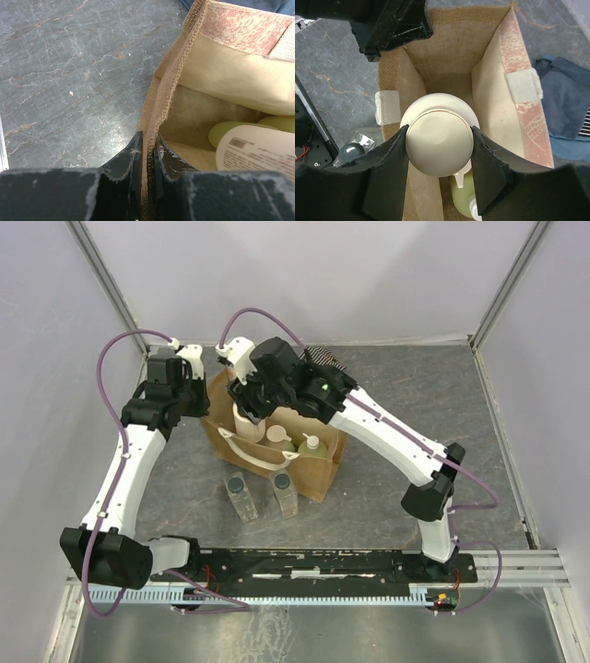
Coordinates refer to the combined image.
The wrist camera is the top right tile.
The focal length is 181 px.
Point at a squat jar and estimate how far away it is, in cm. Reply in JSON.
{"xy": [439, 138], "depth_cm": 12.5}
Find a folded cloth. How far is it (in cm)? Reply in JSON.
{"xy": [567, 106], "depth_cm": 41.1}
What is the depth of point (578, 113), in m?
0.407
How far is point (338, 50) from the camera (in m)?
0.460
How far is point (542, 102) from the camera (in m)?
0.405
